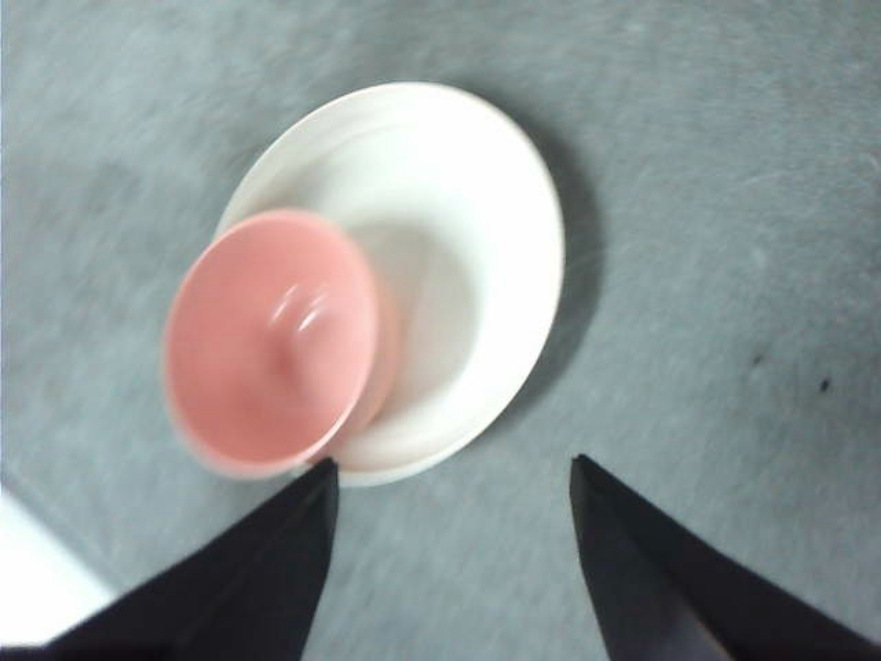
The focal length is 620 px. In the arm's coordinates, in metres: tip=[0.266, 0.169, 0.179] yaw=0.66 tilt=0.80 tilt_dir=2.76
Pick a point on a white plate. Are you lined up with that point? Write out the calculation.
White plate: pixel (430, 178)
Spot straight below the gripper: (624, 501)
Error right in the picture ≈ -0.084 m
Error up in the picture ≈ 0.163 m
Picture right, in the arm's axes = (cos(yaw), sin(yaw)) = (cos(0.66), sin(0.66)) = (0.790, 0.613)
Picture up, in the arm's axes = (-sin(yaw), cos(yaw)) = (-0.613, 0.790)
Move = error right · picture right + error up · picture up = -0.084 · (0.790, 0.613) + 0.163 · (-0.613, 0.790) = (-0.166, 0.077) m
Goal = tip + move = (0.266, 0.169) + (-0.166, 0.077) = (0.100, 0.246) m
Distance to move = √((-0.166)² + 0.077²) = 0.183 m
Lined up (within 0.02 m)? 0.183 ≥ 0.02, so no
